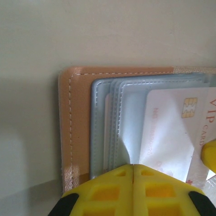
### how much to move the arm left or right and up or down so it lines up with the white credit card at pixel 175,130
(in mm)
right: 23 millimetres, up: 18 millimetres

### How far forward along the gripper's axis does the white credit card at pixel 175,130 sit relative to the gripper's fingertips in mm?
14 millimetres

